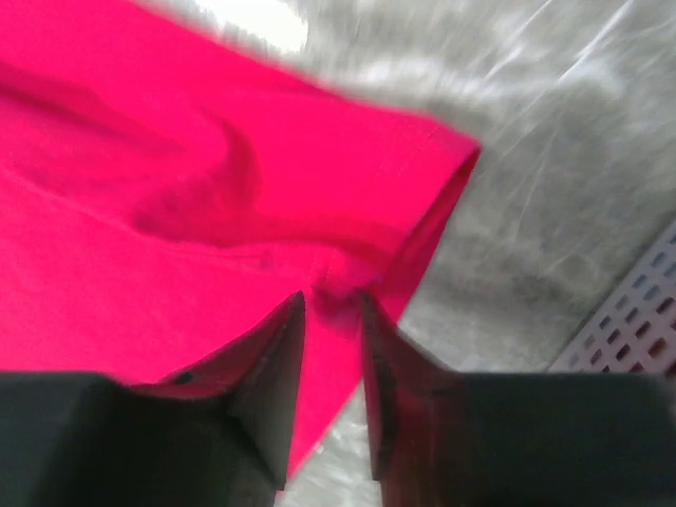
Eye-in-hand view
### Is the gripper's aim off the red fabric at <186, 184> by no more than 1.5 in? Answer yes or no.
No

### If the end effector travels 3 in straight along where it's pointed, does it stop short of the red fabric at <186, 184>? Answer yes or no.
No

